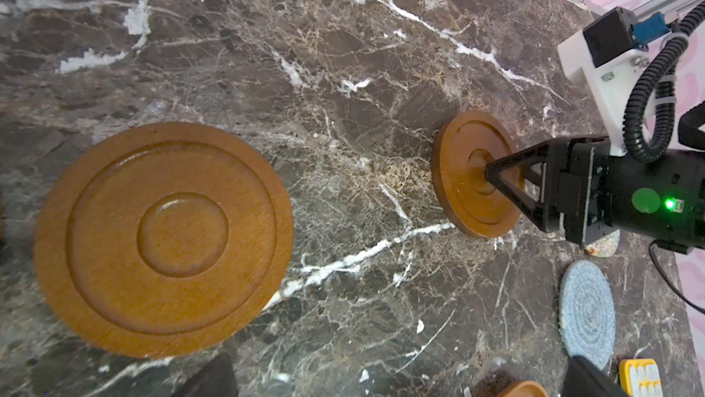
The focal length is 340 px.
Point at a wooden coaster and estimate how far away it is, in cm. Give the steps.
Pixel: (165, 230)
Edge pixels: (145, 126), (182, 353)
Span in the image = √((182 − 145)² + (353 − 126)²) = 230 px
True span ≈ 10.6 cm
Distance from the camera = focal length × true span ÷ span in the image = 340 × 10.6 ÷ 230 = 15.7 cm
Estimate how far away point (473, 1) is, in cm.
35.8
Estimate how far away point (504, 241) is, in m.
0.318
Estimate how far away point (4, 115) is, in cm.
15.1
